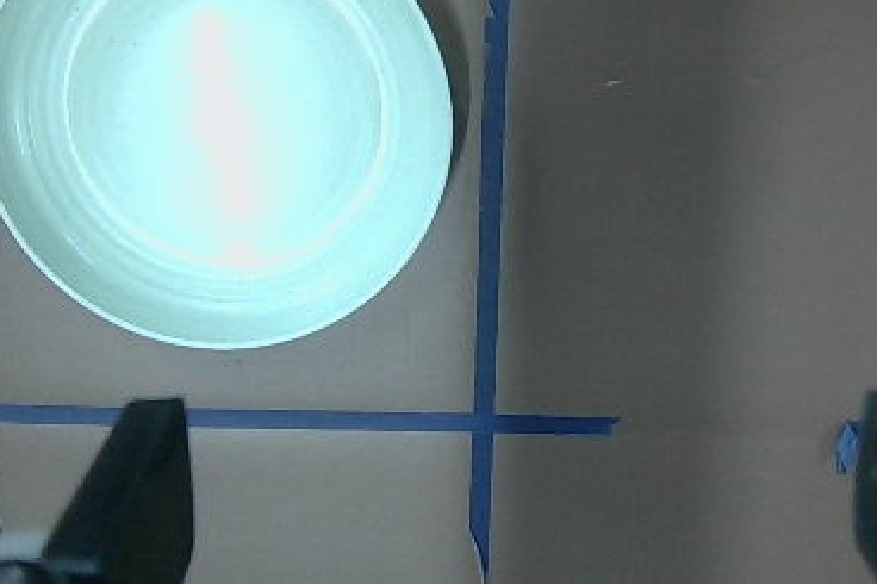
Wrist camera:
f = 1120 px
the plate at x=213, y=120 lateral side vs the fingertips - Left
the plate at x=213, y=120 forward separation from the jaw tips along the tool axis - 12.5 inches
